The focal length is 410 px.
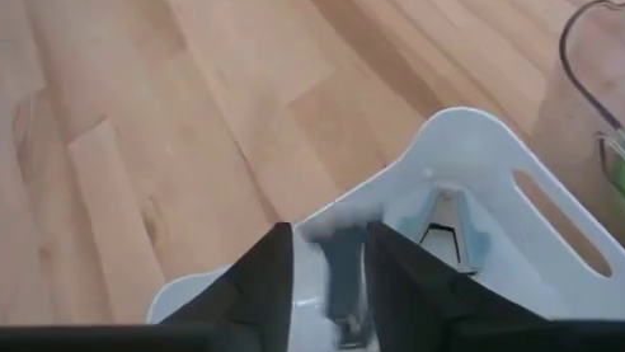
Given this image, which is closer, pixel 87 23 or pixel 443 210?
pixel 443 210

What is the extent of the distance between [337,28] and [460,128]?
0.17 meters

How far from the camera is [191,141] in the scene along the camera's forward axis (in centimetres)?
32.3

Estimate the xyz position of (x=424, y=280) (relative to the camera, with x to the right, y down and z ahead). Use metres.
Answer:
(0.020, 0.018, 0.074)

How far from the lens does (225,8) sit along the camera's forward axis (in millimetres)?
363

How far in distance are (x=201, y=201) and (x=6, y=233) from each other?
0.18m

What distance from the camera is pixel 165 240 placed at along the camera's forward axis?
30.0cm

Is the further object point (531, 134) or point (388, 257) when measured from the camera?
point (531, 134)

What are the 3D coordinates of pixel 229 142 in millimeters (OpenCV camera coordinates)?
(-64, -25, 315)

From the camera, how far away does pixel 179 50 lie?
35.8 cm

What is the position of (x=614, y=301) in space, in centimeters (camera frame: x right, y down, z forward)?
(12.7, 5.3, 18.0)

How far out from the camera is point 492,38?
298 millimetres

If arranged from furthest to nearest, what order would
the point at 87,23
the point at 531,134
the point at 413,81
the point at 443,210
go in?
the point at 87,23, the point at 413,81, the point at 531,134, the point at 443,210

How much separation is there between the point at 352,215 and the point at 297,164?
77 millimetres

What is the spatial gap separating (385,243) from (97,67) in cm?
37.3

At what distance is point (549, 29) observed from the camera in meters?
0.29

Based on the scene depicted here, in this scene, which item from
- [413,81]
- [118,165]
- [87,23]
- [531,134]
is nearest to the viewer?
[531,134]

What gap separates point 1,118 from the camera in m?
0.38

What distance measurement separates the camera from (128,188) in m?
0.32

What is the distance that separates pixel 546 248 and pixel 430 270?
0.527 feet

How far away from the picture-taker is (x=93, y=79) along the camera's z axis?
14.56 inches

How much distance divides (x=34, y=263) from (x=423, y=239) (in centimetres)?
29.7

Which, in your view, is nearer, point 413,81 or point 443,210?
point 443,210
